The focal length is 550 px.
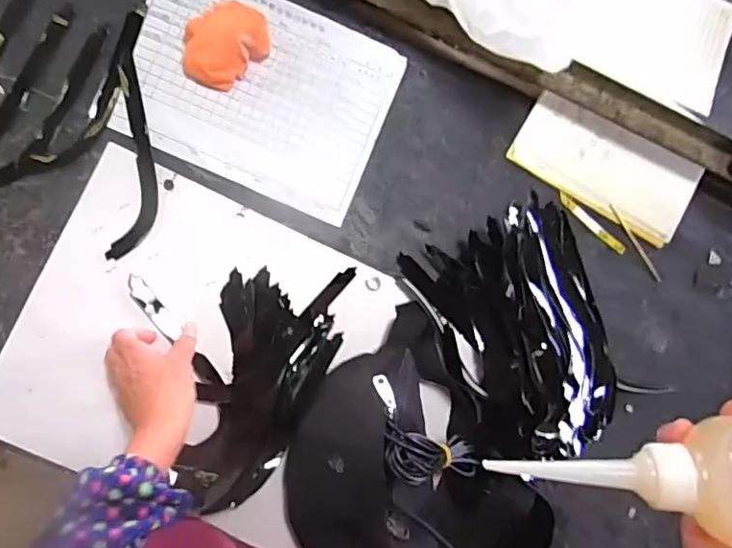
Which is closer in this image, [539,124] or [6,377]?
[6,377]

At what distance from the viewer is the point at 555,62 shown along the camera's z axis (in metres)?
0.51

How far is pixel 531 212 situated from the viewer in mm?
588

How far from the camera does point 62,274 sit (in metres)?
0.54

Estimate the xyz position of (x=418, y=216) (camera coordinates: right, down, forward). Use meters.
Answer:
(0.055, -0.064, 0.623)

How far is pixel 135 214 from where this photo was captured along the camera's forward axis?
1.824 feet

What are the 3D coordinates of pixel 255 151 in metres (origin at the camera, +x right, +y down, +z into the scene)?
(-0.125, -0.134, 0.600)

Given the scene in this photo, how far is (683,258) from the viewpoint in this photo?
2.248 ft

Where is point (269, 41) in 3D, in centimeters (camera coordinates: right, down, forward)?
(-10.9, -25.2, 59.7)

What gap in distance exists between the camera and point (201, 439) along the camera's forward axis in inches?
21.06

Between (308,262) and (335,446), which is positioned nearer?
(335,446)

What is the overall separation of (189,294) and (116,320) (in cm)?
8.0

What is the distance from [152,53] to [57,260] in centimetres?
24.3

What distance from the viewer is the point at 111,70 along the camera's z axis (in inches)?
22.24

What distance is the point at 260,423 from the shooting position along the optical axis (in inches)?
20.59

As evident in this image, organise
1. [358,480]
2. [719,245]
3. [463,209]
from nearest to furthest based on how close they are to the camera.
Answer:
[358,480]
[463,209]
[719,245]

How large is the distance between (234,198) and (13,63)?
269 mm

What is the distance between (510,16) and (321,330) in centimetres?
34.4

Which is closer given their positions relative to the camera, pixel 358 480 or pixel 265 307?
pixel 358 480

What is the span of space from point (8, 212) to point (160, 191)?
157 millimetres

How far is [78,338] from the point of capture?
0.54 metres

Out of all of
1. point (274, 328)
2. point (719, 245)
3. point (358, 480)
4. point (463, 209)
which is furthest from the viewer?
point (719, 245)

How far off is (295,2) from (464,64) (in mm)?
209
